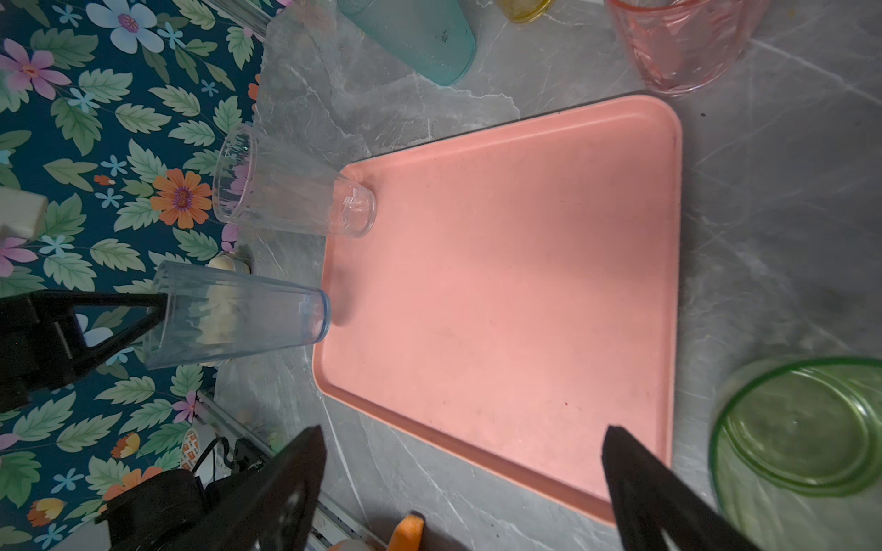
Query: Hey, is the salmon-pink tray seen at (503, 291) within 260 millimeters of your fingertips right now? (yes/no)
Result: yes
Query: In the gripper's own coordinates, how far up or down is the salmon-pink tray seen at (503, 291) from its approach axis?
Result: 48 millimeters down
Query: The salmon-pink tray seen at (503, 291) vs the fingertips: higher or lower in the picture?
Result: higher
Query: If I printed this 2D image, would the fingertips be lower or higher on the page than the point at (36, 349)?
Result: lower
